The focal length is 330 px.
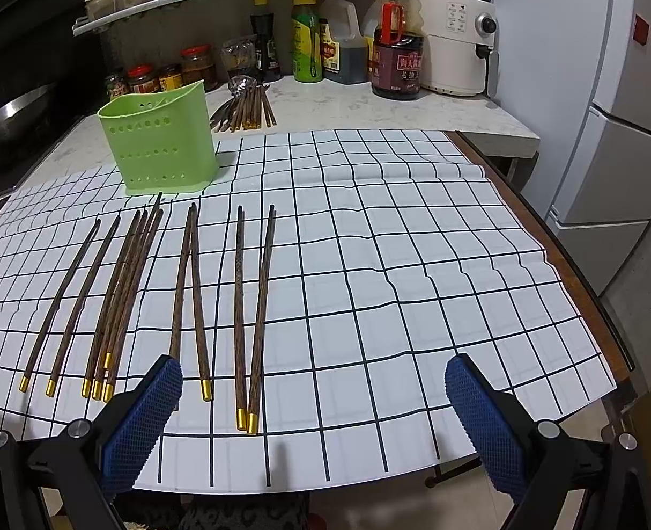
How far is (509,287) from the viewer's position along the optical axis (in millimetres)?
296

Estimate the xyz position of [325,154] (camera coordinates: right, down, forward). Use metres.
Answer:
(0.001, -0.164, 0.472)

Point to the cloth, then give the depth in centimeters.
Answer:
(415, 286), 29.6 centimeters

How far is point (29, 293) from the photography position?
0.286 metres

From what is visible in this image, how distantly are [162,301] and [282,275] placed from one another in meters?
0.119

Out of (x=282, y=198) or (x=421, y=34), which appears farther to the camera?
(x=421, y=34)

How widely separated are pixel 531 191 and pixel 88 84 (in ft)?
4.129

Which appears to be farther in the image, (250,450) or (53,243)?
(53,243)

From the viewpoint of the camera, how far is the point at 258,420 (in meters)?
0.215

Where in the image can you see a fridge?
[630, 115]

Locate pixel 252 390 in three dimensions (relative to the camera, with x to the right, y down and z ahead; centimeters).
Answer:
(-5.3, 9.3, 22.9)

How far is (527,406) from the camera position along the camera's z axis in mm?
213

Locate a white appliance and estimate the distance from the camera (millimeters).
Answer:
(456,40), 591 millimeters

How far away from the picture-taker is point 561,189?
575mm

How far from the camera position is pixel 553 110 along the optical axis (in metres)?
0.538

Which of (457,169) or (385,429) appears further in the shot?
(457,169)

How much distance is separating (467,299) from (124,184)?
50.0cm

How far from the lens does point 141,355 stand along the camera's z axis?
0.245 meters

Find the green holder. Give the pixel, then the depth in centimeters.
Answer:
[158, 142], 35.9 centimeters

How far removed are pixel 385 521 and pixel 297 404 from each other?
0.725 meters

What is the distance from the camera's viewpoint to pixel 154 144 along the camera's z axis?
361 mm
